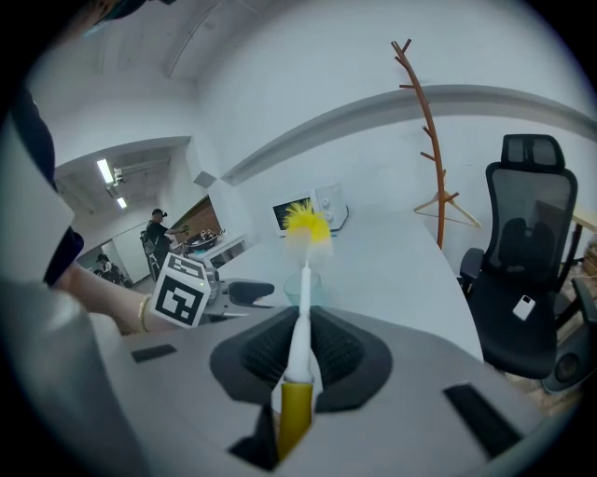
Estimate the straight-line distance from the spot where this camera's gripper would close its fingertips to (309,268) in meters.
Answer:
0.045

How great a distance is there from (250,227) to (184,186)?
203.8 cm

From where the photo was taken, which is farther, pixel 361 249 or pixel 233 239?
pixel 233 239

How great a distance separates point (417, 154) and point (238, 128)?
152.3 centimetres

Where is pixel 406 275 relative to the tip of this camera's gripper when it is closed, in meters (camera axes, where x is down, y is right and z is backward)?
(0.051, 0.279, -0.204)

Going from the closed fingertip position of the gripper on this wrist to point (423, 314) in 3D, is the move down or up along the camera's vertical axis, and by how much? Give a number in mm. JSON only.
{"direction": "down", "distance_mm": 99}

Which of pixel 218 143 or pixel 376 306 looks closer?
pixel 376 306

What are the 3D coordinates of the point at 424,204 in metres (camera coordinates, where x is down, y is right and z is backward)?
(-0.182, 0.720, -0.660)

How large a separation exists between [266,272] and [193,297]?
42.1 centimetres

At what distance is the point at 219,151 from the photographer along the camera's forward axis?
1363 mm

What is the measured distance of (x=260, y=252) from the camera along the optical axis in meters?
0.789

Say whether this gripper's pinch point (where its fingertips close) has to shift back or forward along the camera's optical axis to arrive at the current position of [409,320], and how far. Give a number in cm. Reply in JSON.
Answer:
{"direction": "forward", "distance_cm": 9.6}

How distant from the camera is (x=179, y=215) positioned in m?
3.008

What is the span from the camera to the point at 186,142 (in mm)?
1318

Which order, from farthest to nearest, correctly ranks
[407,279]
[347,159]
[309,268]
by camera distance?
[347,159] → [407,279] → [309,268]

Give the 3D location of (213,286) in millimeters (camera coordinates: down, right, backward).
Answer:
(76, -131, -182)

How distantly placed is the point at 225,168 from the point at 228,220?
0.645 m

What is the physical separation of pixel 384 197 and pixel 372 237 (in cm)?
49.8

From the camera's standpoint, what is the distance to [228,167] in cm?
138.3

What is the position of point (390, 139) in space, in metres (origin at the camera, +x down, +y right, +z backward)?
(-0.627, 0.576, -0.721)

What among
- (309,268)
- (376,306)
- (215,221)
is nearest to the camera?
(309,268)

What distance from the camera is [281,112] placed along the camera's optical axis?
2.857 feet

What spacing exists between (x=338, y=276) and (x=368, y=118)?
1017 mm

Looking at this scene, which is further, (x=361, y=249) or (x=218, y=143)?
(x=218, y=143)

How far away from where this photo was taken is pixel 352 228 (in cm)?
73.1

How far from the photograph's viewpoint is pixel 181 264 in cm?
15.5

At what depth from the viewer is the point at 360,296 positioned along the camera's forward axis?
0.995 ft
